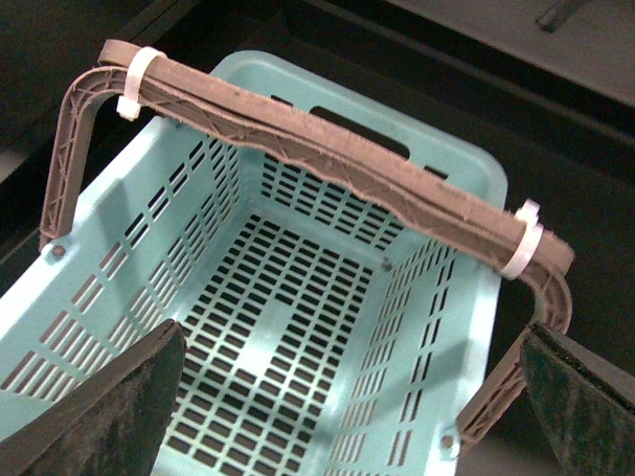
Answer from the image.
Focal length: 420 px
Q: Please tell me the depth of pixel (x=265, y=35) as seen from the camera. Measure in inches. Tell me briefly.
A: 27.3 inches or so.
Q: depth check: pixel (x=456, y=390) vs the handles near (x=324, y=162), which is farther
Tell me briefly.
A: Pixel (x=456, y=390) is more distant.
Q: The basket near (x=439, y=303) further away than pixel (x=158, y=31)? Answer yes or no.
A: no
